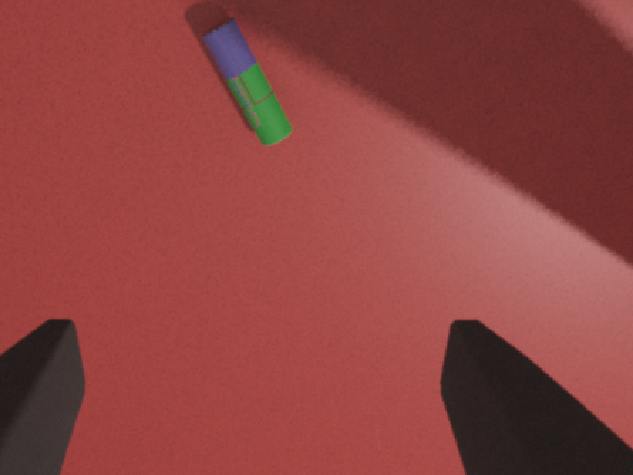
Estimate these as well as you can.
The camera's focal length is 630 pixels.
**Question:** Are the gripper and the surface at (x=208, y=141) aligned to within 0.05 m?
**Answer:** yep

**Question:** How far apart sideways are the gripper tips and the battery, and in what direction?
**Answer:** left 0.006 m

**Question:** How far forward of the tool tip is the battery, along the tool axis?
**Answer:** 0.150 m

**Question:** How far forward of the tool tip is the surface at (x=208, y=141), along the tool axis?
**Answer:** 0.164 m

